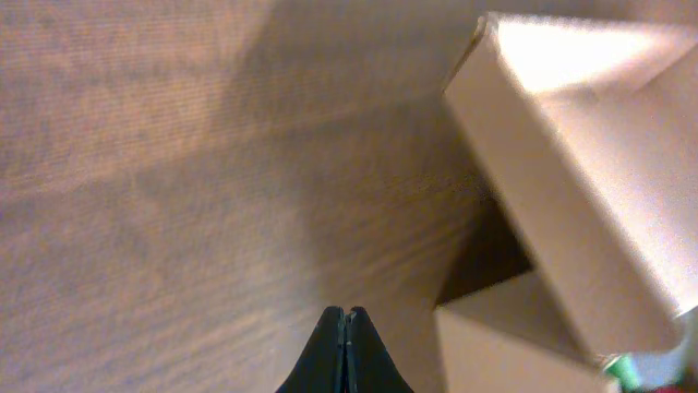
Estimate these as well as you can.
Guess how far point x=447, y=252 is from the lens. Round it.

Its depth is about 23 cm.

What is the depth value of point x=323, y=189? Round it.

I'd estimate 19 cm.

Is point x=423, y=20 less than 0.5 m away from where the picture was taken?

Yes.

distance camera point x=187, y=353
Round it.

I'd estimate 16 cm.

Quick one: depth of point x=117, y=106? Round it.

Close to 15 cm.

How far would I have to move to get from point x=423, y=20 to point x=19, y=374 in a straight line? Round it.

That's roughly 27 cm.

